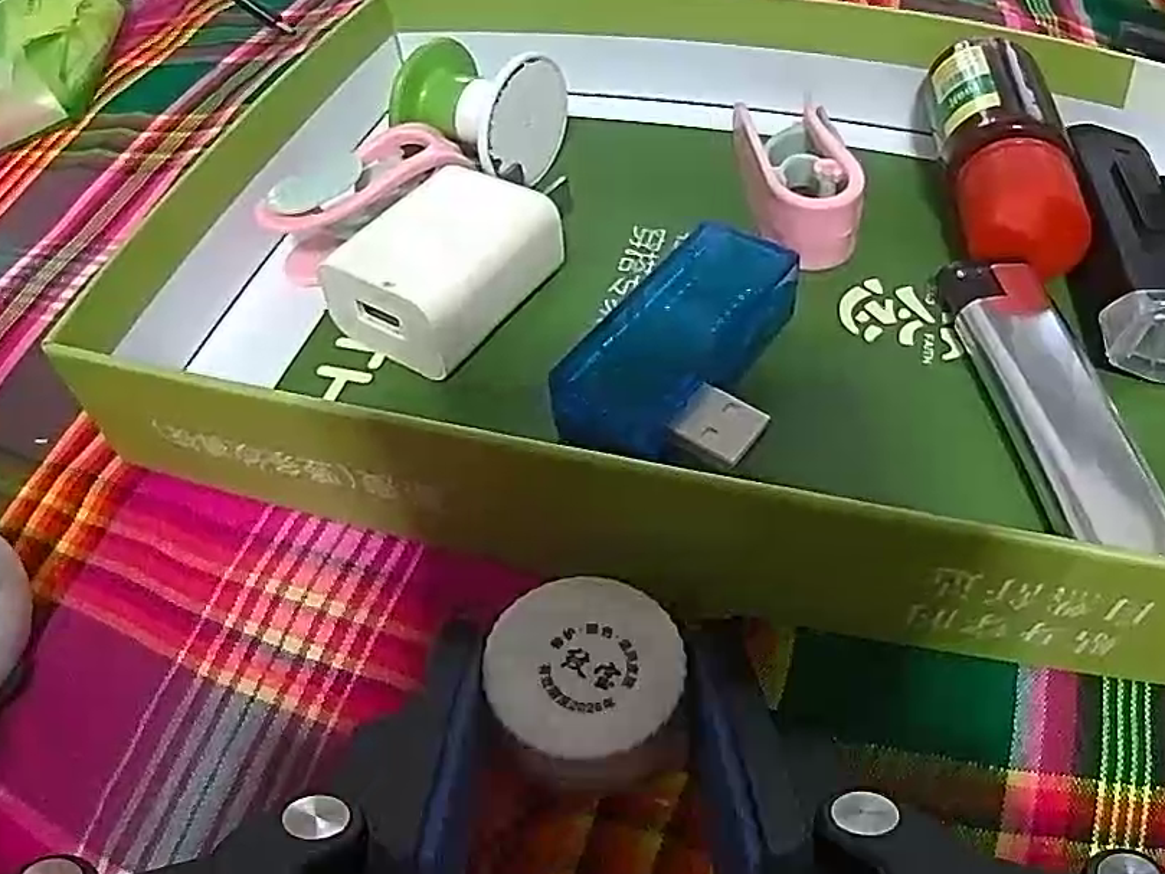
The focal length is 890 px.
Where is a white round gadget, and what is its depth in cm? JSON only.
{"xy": [586, 664], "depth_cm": 11.1}
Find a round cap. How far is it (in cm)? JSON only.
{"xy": [1018, 196], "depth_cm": 15.6}
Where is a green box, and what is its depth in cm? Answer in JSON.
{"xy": [699, 553], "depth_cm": 12.1}
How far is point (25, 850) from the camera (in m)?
0.115
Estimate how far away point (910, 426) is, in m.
0.152
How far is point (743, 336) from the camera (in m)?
0.154
